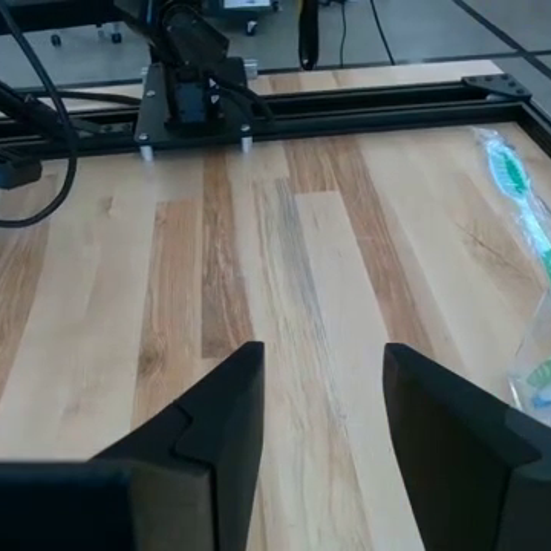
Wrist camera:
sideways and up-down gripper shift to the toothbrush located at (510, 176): Right by 4.1 inches; up by 0.6 inches
